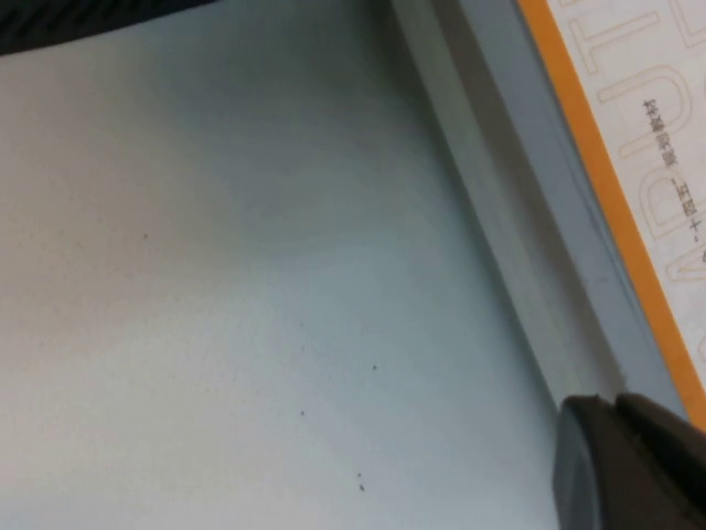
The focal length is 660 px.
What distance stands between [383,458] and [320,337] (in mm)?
44

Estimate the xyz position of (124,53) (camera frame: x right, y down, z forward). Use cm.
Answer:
(-7.1, -7.0, 21.3)

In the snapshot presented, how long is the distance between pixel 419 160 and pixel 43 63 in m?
0.12

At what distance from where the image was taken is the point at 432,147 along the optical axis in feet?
0.77

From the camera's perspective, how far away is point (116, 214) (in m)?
0.20

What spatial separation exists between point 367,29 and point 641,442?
0.18m

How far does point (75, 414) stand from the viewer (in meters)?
0.19

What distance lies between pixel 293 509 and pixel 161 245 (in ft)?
0.30

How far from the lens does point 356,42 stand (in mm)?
233

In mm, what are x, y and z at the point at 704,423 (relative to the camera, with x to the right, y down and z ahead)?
(80, 34, 152)

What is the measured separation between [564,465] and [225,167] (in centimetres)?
14.6

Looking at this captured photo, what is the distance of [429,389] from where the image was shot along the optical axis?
8.71 inches

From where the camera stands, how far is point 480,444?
0.22 m

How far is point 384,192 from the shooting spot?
0.748ft

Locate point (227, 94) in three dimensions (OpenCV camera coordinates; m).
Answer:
(-0.040, -0.059, 0.220)

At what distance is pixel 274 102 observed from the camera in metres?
0.22

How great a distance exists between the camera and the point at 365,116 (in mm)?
230

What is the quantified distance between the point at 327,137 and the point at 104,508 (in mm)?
133
